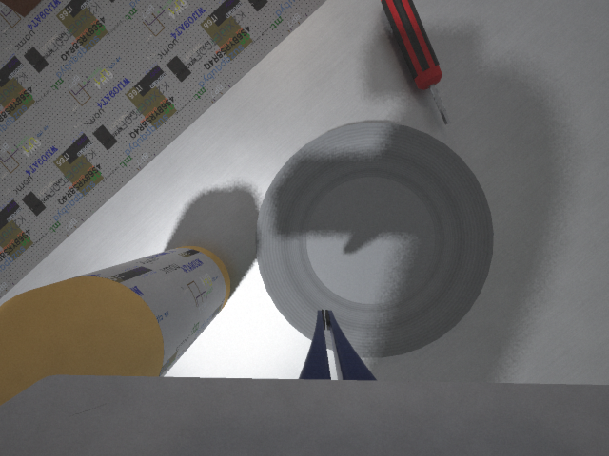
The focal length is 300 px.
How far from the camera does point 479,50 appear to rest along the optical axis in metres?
0.24

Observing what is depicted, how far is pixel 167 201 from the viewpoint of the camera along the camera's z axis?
0.825 ft

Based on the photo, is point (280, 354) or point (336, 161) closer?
point (336, 161)

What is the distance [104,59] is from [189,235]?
129.5 centimetres

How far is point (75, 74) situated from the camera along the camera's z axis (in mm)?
1160

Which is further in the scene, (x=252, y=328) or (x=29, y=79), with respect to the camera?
(x=29, y=79)

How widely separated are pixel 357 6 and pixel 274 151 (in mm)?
131

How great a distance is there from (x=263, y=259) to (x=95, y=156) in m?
1.26

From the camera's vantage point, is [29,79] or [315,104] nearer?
[315,104]

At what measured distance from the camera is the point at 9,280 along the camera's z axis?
1215 mm

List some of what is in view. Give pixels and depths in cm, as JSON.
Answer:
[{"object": "screwdriver", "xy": [415, 47], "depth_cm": 22.2}, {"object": "plate", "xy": [375, 237], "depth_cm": 24.6}, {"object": "bottle", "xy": [111, 319], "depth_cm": 11.6}]

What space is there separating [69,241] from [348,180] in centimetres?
23.8

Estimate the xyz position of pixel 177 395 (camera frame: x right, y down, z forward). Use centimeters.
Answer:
(-2.8, 3.7, 6.6)

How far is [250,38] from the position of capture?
3.739 feet

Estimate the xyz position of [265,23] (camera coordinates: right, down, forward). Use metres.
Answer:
(-0.144, -0.767, 1.135)

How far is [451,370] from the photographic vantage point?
256 mm

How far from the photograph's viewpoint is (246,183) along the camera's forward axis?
24.9cm

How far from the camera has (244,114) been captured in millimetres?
246
